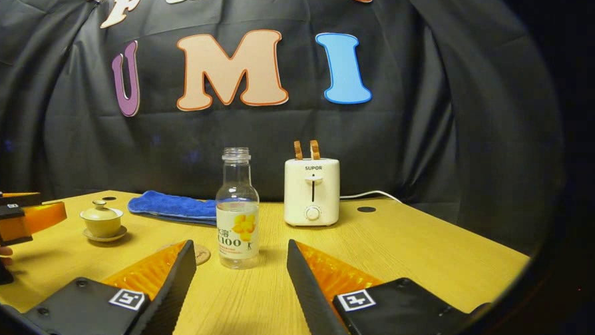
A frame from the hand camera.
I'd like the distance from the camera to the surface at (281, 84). It's 0.575 metres away.
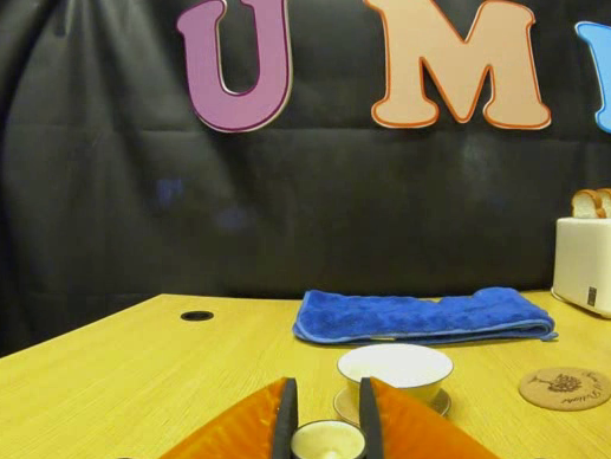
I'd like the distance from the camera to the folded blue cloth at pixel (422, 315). It's 0.430 metres away.
